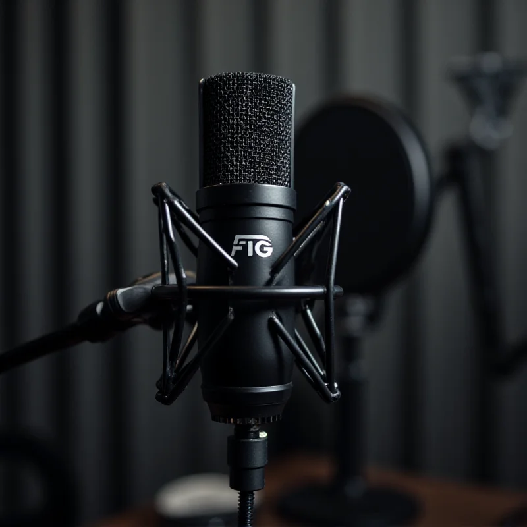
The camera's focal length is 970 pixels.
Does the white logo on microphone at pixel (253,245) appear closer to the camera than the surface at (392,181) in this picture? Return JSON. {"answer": true}
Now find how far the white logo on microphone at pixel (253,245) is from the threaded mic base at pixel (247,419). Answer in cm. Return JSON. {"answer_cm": 8.5}
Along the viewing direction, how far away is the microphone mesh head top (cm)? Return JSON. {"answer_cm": 49.4}
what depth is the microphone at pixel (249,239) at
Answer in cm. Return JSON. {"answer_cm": 47.4}
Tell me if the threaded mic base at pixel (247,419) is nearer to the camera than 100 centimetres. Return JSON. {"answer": true}
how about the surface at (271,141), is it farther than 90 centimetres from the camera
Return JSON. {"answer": false}
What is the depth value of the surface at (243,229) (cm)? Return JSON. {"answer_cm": 47.6}
